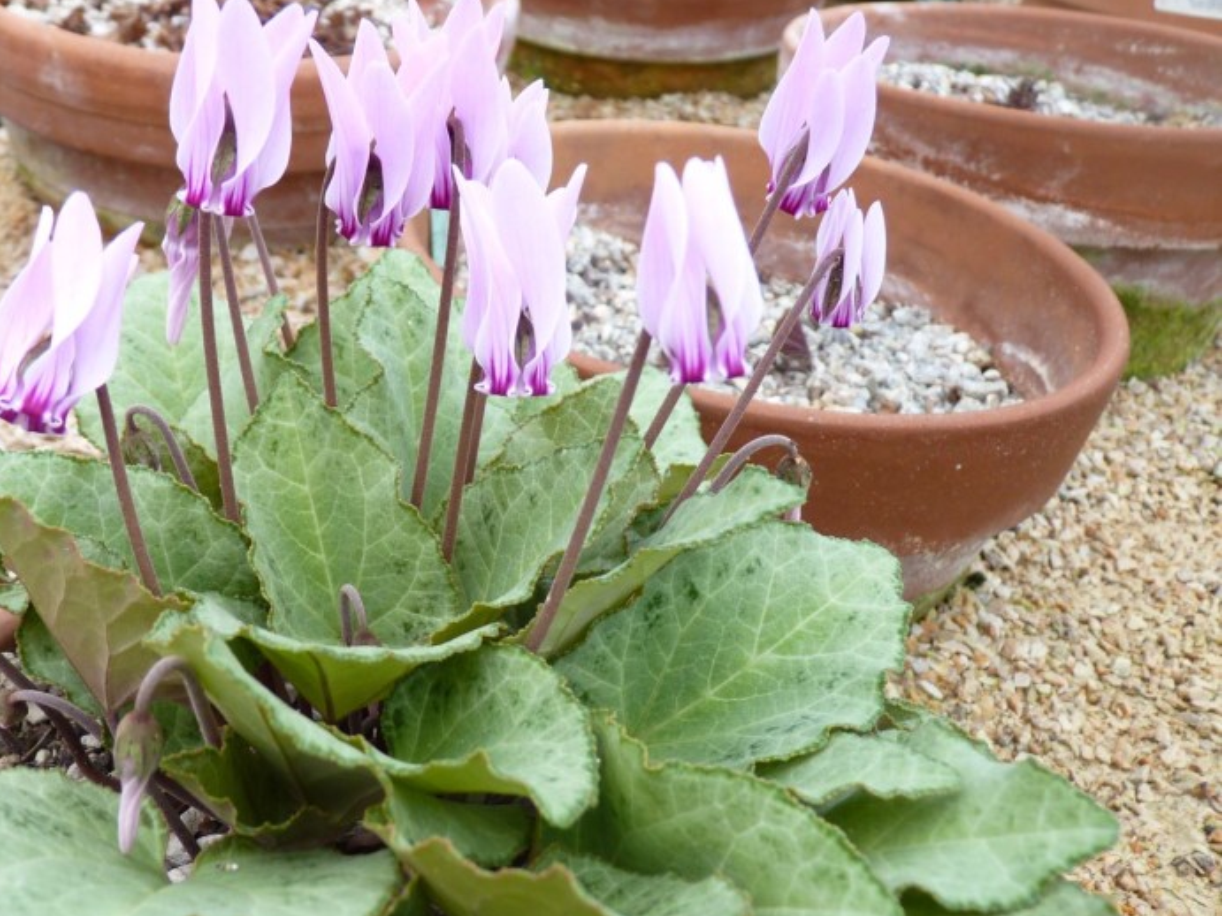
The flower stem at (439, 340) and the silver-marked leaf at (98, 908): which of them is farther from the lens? The flower stem, it's more distant.
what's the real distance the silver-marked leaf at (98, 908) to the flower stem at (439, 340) About 12.6 centimetres apart.
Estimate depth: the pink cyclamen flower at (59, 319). Depth: 32.0 centimetres.
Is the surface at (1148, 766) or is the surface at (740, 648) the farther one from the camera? That would be the surface at (1148, 766).
